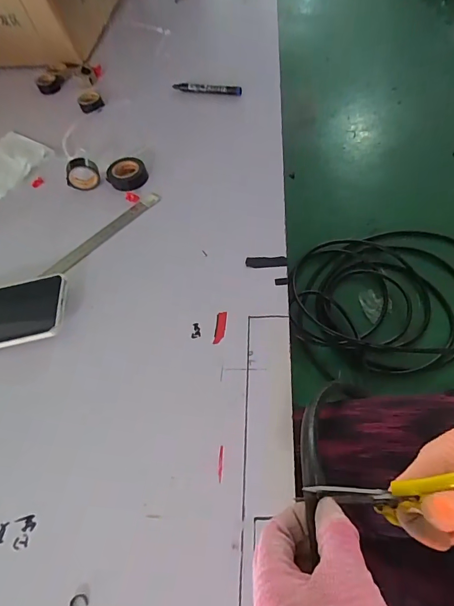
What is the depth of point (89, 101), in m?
0.63
